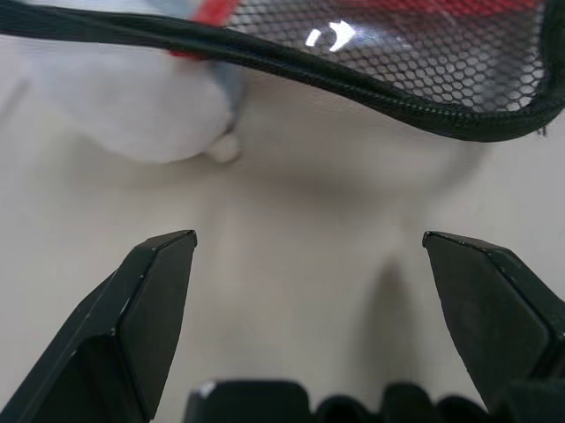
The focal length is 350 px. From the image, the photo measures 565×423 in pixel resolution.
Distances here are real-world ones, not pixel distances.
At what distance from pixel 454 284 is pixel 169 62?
0.350ft

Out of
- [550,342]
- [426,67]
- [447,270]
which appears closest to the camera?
[550,342]

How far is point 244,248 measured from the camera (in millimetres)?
132

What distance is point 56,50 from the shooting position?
0.363 ft

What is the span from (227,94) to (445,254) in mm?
90

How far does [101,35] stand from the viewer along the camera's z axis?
0.330 feet

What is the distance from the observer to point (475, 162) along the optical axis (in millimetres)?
121

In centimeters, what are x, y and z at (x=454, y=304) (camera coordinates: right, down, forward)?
(4.3, 2.3, 8.7)

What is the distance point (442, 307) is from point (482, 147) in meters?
0.063

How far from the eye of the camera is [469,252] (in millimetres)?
81

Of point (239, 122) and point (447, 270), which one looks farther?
point (239, 122)

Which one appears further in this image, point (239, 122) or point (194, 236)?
point (239, 122)

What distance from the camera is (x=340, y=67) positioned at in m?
0.098

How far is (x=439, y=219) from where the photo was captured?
119 millimetres

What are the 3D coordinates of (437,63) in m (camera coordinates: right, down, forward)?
(0.056, -0.055, 0.126)

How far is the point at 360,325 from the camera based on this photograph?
0.365 ft

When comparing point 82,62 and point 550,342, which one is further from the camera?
point 82,62

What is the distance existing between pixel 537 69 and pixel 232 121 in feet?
0.377

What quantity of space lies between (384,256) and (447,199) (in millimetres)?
30

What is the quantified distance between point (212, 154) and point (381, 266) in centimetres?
8.6

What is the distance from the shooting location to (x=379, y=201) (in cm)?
12.4

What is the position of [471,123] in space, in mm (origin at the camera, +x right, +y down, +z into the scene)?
(50, -24, 92)

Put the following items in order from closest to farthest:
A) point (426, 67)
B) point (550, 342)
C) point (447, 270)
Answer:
point (550, 342) < point (447, 270) < point (426, 67)
